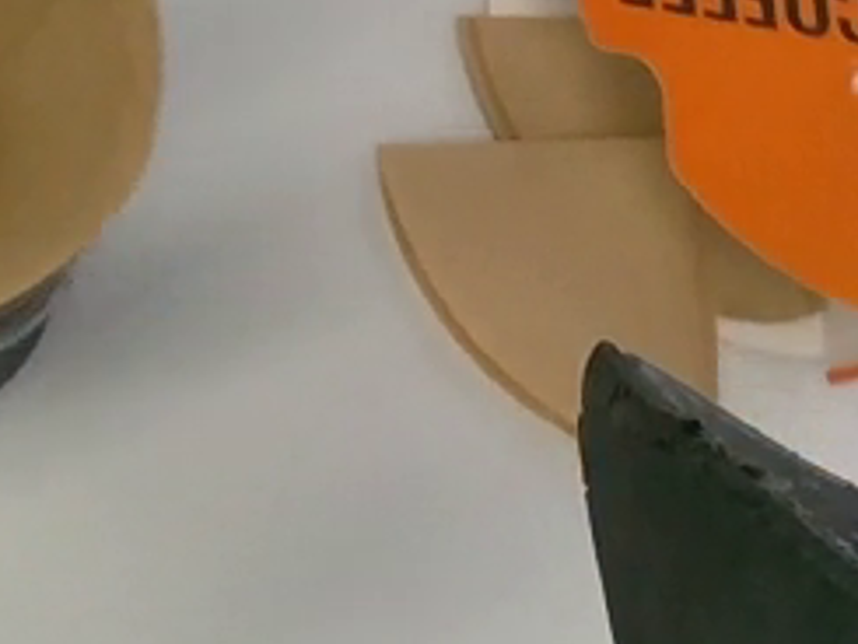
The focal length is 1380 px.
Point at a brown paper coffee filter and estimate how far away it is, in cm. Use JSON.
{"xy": [555, 246], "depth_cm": 46.3}
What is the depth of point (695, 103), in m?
0.434
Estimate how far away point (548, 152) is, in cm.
47.3
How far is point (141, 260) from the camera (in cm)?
44.6
